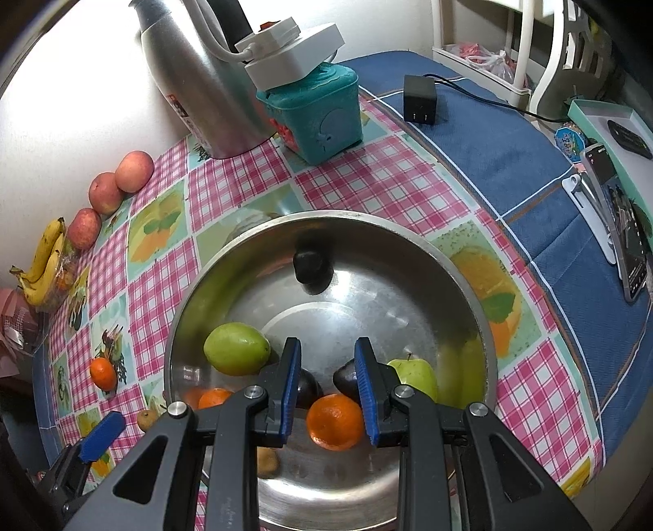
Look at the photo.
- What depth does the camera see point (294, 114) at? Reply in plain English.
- About 6.8 in.
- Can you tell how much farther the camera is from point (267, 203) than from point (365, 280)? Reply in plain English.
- I'd say 1.9 in.
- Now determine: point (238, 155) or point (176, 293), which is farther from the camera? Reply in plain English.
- I'd go with point (238, 155).
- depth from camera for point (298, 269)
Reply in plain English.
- About 7.1 in from the camera.
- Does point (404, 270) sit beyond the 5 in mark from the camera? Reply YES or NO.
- YES
